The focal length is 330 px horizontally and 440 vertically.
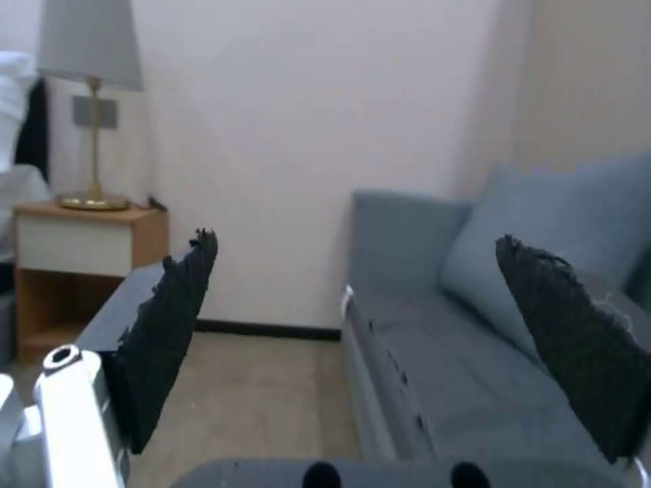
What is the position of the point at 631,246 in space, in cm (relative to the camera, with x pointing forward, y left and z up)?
(78.3, -73.2, -0.4)

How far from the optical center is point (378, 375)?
78.1 centimetres

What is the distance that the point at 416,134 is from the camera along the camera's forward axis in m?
1.529

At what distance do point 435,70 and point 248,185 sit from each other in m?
0.938

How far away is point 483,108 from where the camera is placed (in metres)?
1.531

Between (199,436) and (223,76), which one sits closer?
(199,436)

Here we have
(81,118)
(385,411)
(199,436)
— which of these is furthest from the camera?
(81,118)

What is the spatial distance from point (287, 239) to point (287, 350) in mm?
381

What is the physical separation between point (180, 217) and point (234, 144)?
350 mm

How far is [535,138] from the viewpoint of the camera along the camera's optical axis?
1425 millimetres

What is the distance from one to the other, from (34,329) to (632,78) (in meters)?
2.130

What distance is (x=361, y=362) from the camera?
36.99 inches

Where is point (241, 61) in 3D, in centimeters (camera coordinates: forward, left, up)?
(143.1, 36.8, 60.0)

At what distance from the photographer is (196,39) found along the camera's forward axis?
140.5 centimetres

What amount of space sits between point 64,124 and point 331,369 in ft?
4.556

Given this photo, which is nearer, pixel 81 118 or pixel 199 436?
pixel 199 436

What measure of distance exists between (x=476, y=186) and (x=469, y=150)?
0.134 meters

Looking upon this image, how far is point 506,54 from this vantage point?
4.933ft

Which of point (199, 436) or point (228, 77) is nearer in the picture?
point (199, 436)

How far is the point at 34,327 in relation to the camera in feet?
3.930

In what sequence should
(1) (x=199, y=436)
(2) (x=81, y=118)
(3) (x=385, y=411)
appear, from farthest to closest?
(2) (x=81, y=118)
(1) (x=199, y=436)
(3) (x=385, y=411)

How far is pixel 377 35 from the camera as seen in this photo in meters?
1.458

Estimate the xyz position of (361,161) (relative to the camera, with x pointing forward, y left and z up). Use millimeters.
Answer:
(1528, -166, 289)
